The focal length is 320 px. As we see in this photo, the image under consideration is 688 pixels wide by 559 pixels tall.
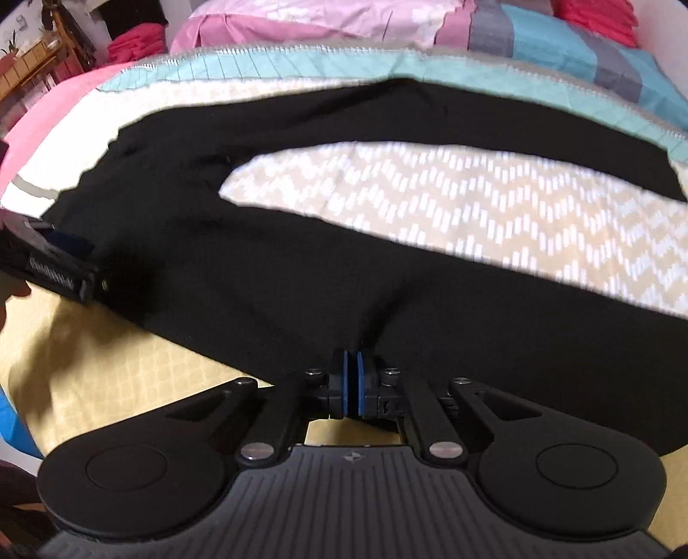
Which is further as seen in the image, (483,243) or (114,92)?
(114,92)

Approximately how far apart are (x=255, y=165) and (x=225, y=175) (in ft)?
0.110

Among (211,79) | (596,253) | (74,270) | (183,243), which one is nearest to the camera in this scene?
(74,270)

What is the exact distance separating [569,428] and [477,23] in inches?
39.28

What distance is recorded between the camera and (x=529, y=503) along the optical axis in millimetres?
39

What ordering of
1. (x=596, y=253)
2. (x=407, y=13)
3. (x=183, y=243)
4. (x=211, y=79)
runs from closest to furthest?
(x=596, y=253), (x=183, y=243), (x=211, y=79), (x=407, y=13)

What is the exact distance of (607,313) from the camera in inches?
7.06

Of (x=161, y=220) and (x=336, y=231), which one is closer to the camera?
(x=336, y=231)

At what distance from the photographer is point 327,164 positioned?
11.94 inches

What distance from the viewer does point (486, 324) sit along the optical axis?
18.8 cm

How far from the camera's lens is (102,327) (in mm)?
227

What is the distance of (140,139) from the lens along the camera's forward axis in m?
0.377

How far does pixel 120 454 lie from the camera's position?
0.151ft

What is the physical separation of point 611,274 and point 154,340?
0.371 m

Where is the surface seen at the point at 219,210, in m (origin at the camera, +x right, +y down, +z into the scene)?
(-0.118, -0.064, 0.267)

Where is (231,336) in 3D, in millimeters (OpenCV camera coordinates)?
(-83, 37, 211)

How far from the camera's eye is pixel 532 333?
18.1 centimetres

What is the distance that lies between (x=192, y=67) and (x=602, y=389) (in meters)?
0.753

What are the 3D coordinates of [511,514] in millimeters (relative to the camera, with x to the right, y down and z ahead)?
(26, 38, 38)

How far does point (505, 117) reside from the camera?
0.301 meters

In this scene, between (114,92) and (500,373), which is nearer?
(500,373)

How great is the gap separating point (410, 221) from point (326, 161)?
0.374 ft

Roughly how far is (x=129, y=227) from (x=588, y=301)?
0.420 metres
